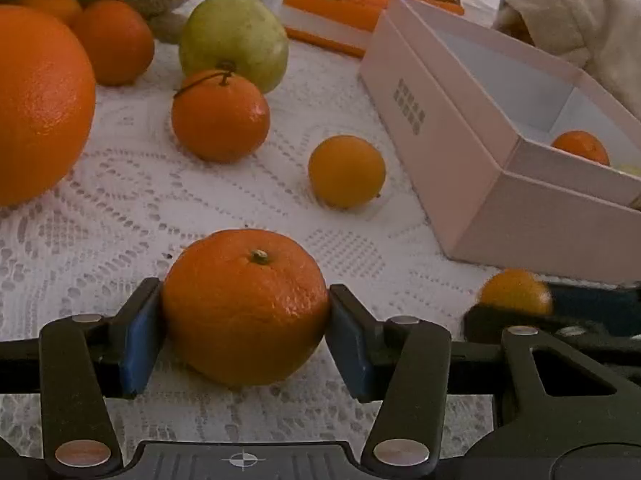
[request] If I drag the mandarin @ x=245, y=304 straight toward the small orange @ x=346, y=169, which way does it move in the image, left or right?
[reply] right
[request] Would a left-to-right scan of this photo reach the small orange @ x=346, y=169 before the mandarin @ x=245, y=304?
[reply] no
